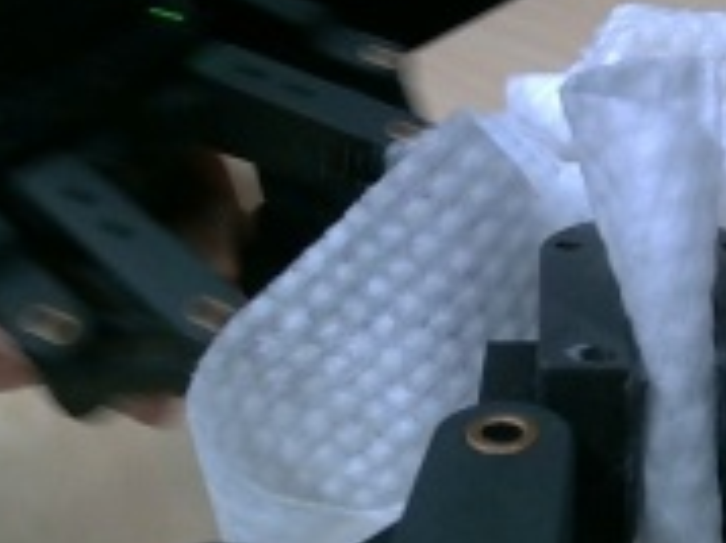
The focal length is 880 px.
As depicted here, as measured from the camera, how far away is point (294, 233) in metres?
0.205

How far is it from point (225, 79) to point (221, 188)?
37 millimetres

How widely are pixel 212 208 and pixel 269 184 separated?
0.013 metres

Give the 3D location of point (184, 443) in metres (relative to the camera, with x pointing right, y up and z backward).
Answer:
(-0.061, -0.061, -0.338)

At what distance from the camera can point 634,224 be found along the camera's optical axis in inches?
3.30

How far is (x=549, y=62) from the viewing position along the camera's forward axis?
0.470 m

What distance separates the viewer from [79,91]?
0.531ft

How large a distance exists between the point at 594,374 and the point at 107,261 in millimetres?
90

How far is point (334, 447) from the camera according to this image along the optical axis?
0.353 ft

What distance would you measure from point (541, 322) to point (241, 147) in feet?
0.353

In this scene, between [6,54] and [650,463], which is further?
[6,54]

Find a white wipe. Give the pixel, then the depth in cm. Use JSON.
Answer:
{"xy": [650, 208], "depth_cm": 8.3}

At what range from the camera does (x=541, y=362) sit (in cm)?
7.6

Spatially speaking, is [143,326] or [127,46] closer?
[143,326]

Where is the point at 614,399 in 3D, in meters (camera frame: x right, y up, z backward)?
(0.022, -0.011, -0.074)

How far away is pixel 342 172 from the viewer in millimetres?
170

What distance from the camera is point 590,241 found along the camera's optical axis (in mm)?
101
